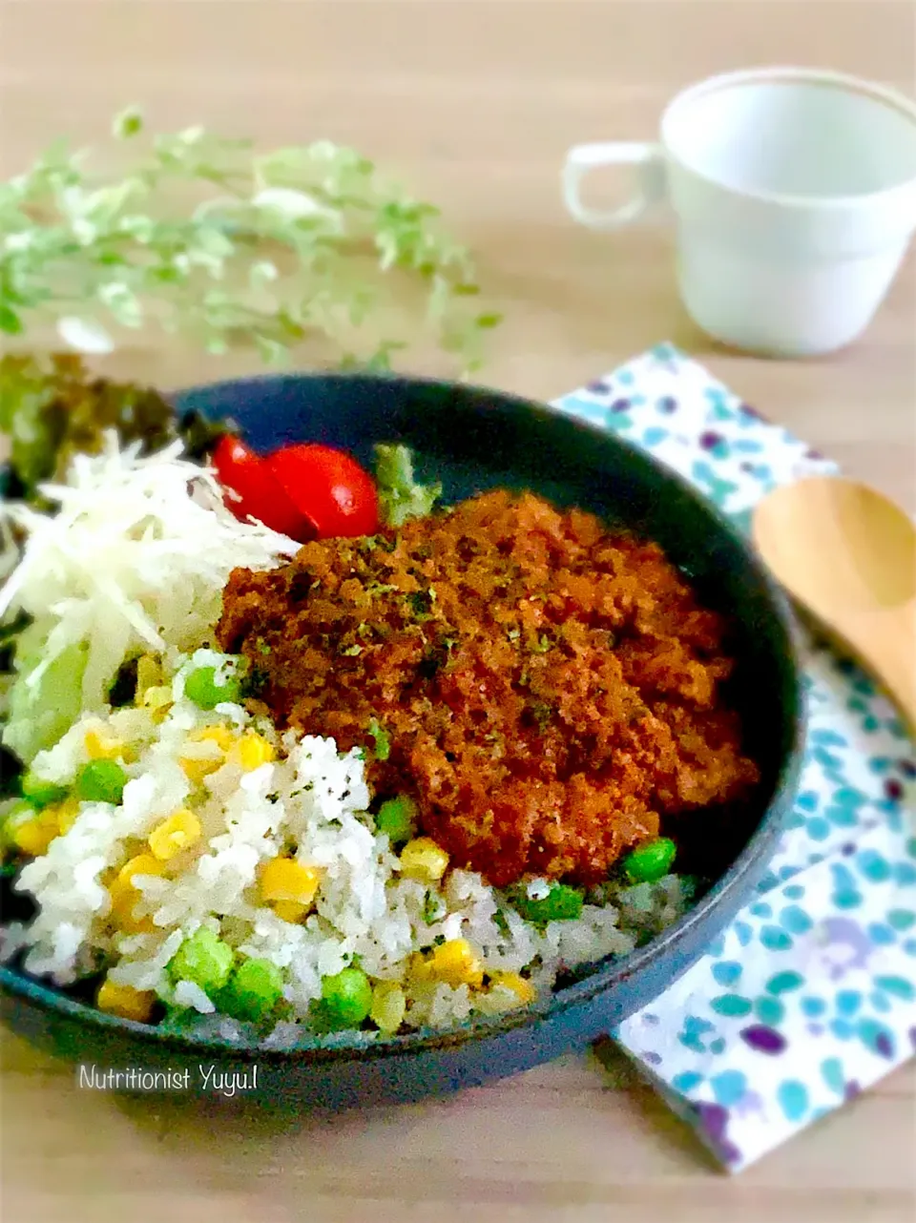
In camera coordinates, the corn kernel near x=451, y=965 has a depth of 0.281 meters.
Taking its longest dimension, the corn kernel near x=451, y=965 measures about 0.011 meters.
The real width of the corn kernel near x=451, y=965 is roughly 0.008 meters.
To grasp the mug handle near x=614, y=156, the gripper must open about 0.027 meters.
